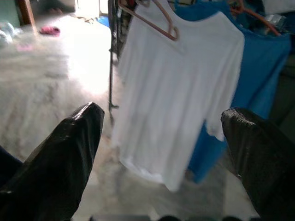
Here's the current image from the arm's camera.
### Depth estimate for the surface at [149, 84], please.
about 66.3 centimetres

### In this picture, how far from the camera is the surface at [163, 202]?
about 80.0 centimetres

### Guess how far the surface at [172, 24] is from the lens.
about 54.8 centimetres

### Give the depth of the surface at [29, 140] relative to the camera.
about 92.2 centimetres

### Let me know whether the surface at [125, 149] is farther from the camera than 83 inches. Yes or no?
no

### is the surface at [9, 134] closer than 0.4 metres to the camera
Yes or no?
no

